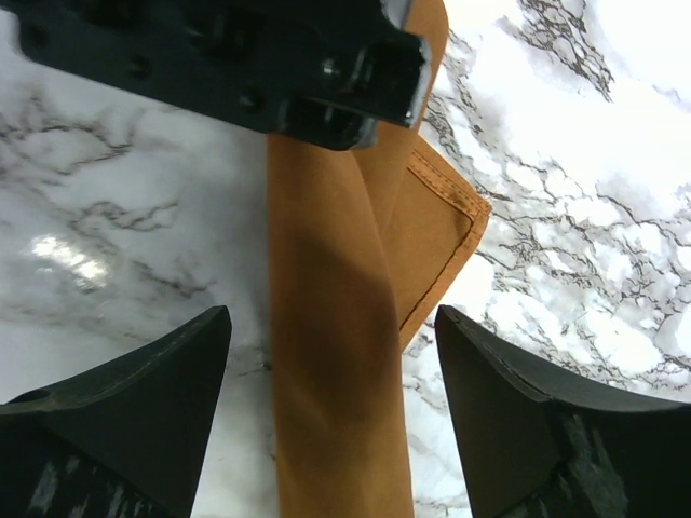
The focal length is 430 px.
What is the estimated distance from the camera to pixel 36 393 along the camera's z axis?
78 millimetres

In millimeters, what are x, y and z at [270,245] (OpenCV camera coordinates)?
(-30, -6, 161)

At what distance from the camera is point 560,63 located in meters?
0.19

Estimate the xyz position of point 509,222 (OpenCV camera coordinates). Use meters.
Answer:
(0.076, -0.018, 0.201)

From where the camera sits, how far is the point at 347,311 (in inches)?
6.38

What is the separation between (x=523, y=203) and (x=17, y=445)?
200 millimetres

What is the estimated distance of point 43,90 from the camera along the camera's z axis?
133 mm

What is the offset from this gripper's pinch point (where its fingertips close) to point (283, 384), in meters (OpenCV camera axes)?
(-0.020, 0.030, 0.021)

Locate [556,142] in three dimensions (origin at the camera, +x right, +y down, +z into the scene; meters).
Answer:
(0.099, -0.056, 0.201)

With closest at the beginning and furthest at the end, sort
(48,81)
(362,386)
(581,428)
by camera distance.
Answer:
(581,428) → (48,81) → (362,386)

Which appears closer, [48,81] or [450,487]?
[48,81]

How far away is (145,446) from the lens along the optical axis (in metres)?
0.09

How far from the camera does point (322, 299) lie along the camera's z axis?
0.16 meters

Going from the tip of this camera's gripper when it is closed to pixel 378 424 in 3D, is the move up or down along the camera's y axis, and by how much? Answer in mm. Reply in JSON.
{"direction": "down", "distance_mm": 47}

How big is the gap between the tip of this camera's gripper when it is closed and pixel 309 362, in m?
0.03

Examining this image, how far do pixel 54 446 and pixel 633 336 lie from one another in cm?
28.0

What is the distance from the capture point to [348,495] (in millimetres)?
173

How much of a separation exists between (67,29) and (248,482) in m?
0.18

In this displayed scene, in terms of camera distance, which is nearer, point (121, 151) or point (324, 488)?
point (121, 151)

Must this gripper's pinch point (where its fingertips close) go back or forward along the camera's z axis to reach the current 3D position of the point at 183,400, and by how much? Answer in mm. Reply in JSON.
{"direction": "back", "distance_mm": 42}

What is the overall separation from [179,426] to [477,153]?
0.16 m

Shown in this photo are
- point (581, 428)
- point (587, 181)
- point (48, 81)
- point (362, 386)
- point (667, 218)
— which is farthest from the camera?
point (667, 218)

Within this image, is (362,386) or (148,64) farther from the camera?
(362,386)

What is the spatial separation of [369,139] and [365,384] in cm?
11.5

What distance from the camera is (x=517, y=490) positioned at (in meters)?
0.08

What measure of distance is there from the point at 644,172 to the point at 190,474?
0.25 meters

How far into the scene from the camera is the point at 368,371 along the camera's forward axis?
0.553 ft
